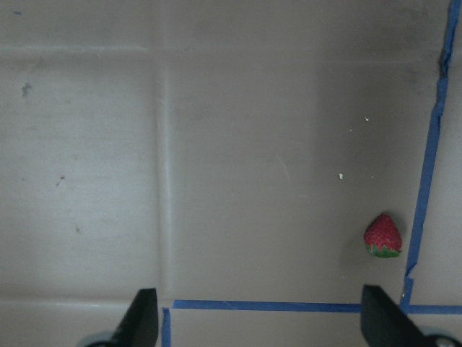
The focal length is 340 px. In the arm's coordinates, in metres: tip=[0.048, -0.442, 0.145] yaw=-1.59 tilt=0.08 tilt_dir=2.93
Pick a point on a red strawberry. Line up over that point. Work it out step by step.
Red strawberry: at (382, 238)
Going straight down, the gripper lands at: (249, 210)
Offset right in the image: about 0.109 m
Offset up in the image: about -0.020 m
Image right, in the arm's axes = (cos(yaw), sin(yaw)) = (cos(-1.59), sin(-1.59)) = (-0.019, -1.000)
Image up, in the arm's axes = (-sin(yaw), cos(yaw)) = (1.000, -0.019)
Move = offset right * image right + offset up * image up = 0.109 * (-0.019, -1.000) + (-0.020) * (1.000, -0.019) = (-0.022, -0.109) m
Goal = tip + move = (0.048, -0.442) + (-0.022, -0.109) = (0.026, -0.551) m
Distance to move = sqrt((-0.022)^2 + (-0.109)^2) = 0.111 m
Lined up before moving (within 0.02 m)? 0.111 >= 0.02, so no
